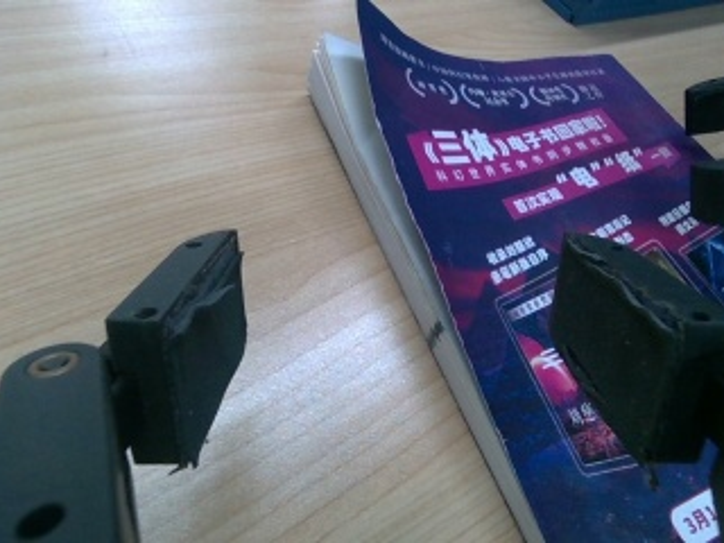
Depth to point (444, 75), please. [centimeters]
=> 22 centimeters.
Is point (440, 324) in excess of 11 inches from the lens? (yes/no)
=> No.
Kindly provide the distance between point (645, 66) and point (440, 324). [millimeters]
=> 252 millimeters.
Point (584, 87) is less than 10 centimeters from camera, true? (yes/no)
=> No.
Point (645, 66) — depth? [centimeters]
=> 29 centimeters.
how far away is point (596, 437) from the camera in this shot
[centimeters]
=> 14 centimeters.
